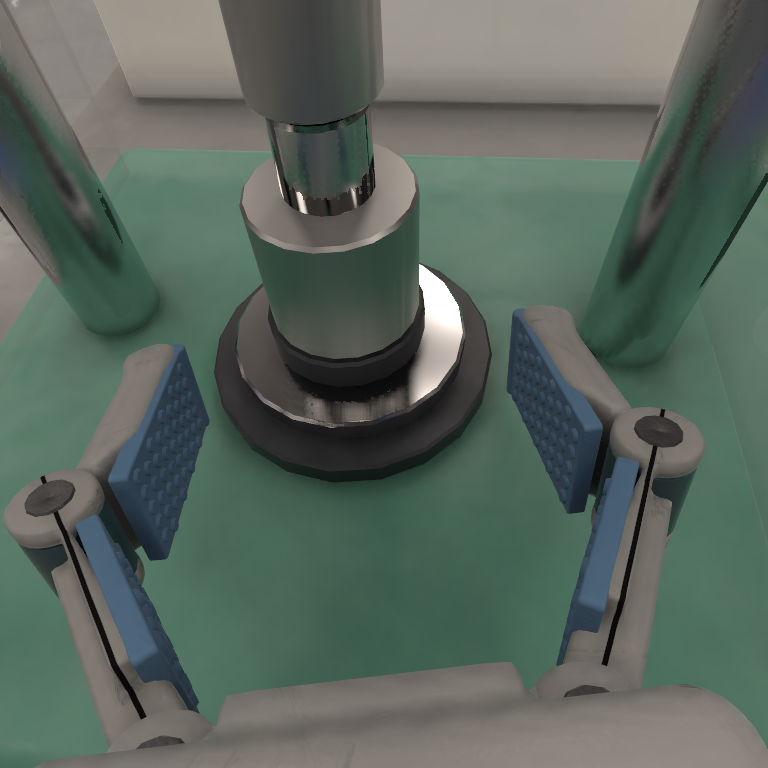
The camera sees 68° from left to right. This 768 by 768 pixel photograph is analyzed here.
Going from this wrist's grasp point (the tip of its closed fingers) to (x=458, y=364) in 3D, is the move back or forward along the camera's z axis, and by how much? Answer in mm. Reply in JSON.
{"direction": "forward", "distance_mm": 49}

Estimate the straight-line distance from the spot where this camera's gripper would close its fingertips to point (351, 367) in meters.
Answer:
0.04

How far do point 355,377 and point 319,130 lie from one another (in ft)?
0.25

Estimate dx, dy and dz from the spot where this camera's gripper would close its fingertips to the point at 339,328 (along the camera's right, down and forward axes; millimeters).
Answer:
(-6, -15, 23)

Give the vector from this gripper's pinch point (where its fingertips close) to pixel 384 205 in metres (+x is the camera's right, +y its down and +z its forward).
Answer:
(0.007, -0.045, 0.007)

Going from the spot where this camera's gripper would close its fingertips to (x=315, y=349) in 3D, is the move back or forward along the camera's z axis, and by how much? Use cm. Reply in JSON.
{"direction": "forward", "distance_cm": 3.3}

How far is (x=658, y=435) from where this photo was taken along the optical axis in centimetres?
9.6

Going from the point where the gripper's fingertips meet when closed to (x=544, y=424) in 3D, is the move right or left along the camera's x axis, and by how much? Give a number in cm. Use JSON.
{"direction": "right", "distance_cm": 4.2}

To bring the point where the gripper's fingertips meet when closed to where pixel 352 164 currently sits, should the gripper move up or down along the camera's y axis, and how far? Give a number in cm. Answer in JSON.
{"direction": "up", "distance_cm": 5.1}

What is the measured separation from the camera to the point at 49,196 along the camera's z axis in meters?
0.17

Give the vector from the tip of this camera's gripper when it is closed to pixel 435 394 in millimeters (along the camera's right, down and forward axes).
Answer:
(23, 4, 43)

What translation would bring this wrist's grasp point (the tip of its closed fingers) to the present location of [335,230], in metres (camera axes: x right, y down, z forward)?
(-0.005, -0.037, 0.003)

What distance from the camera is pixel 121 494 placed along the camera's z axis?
10.1cm

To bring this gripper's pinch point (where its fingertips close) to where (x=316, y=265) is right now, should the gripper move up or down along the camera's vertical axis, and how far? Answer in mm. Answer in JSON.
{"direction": "up", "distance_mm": 29}

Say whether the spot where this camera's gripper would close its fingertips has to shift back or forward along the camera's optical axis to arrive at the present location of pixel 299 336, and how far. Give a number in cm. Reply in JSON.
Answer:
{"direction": "forward", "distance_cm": 3.1}

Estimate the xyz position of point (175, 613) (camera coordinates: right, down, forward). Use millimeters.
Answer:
(-60, 66, 162)

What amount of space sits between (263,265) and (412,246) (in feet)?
0.13

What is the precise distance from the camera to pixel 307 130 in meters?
0.12

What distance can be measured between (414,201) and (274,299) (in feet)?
0.16

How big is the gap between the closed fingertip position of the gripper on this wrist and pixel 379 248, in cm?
3.4
